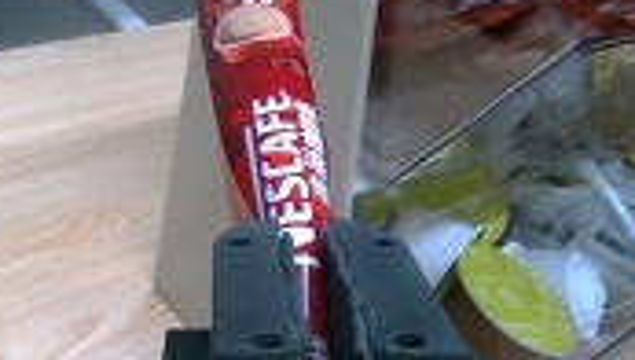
1. How far does the red coffee stick at (273,148) lie from the point of view of this shot (centimetres)?
It's 12.6 cm away.
2. How far does the surface at (284,82) lie from the point of view of this shot (centimetres)?
It's 13.9 cm away.
3. How far does the surface at (486,9) lie from the point of view of this shot (centimetres)?
It's 23.1 cm away.
4. How far does the surface at (75,262) lie from the point of view of this shot (centimetres)?
It's 38.0 cm away.
5. How far does the surface at (100,163) lie from the point of view of this shot (centimetres)?
It's 44.6 cm away.
